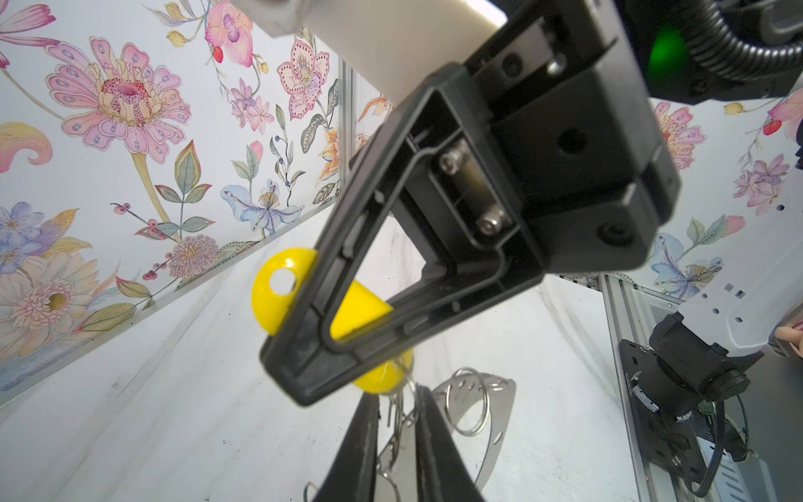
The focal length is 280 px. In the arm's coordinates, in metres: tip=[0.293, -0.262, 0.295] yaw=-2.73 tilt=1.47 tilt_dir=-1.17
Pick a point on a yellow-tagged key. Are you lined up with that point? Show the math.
Yellow-tagged key: pixel (364, 307)
Spot straight below the gripper: (395, 406)
Offset right in the image ≈ -0.012 m
Offset up in the image ≈ 0.004 m
Image right, in the arm's axes = (cos(yaw), sin(yaw)) = (cos(-2.73), sin(-2.73)) = (-0.916, -0.400)
Image up, in the arm's axes = (-sin(yaw), cos(yaw)) = (0.400, -0.916)
Move = offset right * image right + offset up * image up = -0.012 * (-0.916, -0.400) + 0.004 * (0.400, -0.916) = (0.013, 0.001) m
New position = tip + move = (0.293, -0.262) + (0.013, 0.001) = (0.306, -0.261) m
Distance to move = sqrt(0.013^2 + 0.001^2) = 0.013 m
Lined up (within 0.02 m)? 0.013 < 0.02, so yes
